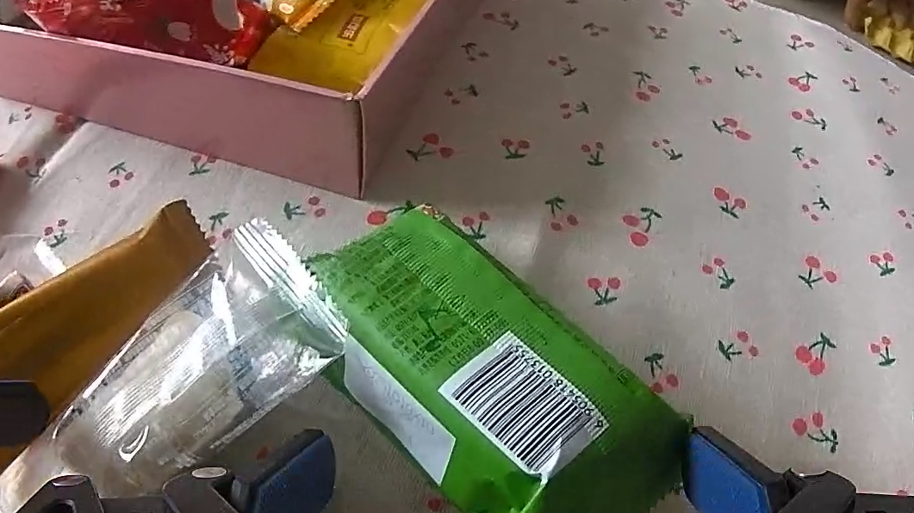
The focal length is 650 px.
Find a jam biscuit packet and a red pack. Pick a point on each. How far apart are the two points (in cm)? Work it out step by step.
Jam biscuit packet: pixel (548, 441), depth ≈ 12.7 cm
Red pack: pixel (203, 21), depth ≈ 19.3 cm
Gap in the image plane ≈ 16.8 cm
Depth gap = 19.3 - 12.7 = 6.6 cm
Distance = √(gap in the image plane² + depth gap²) = √(16.8² + 6.6²) = 18.0 cm
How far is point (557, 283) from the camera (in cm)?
20.1
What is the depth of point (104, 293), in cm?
15.0
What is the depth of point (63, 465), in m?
0.127
